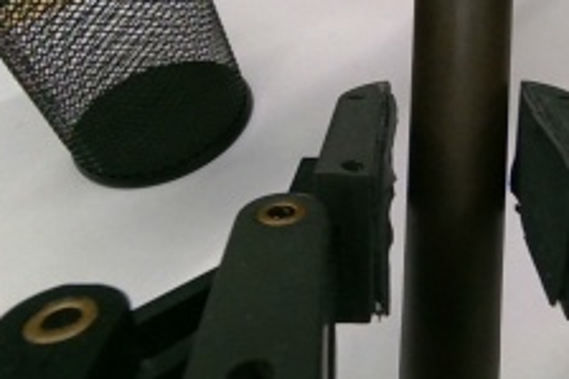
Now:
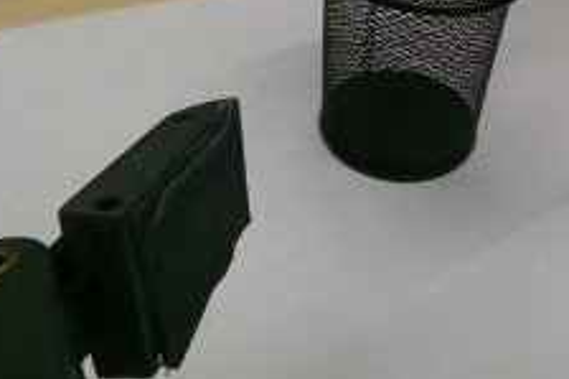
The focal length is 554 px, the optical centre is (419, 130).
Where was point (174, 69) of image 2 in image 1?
out of view
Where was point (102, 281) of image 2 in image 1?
on the gripper
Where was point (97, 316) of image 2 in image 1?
on the gripper
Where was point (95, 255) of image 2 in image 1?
on the gripper
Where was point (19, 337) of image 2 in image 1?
on the gripper
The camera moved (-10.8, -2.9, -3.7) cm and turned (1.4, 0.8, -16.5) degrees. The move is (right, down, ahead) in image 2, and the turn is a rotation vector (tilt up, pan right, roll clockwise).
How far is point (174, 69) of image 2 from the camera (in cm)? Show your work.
Match in image 1: out of view, so can't triangulate
Depth ≈ 30.7 cm
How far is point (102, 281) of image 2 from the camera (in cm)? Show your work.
Match in image 1: it moves with the camera, so can't triangulate
Depth ≈ 7.0 cm
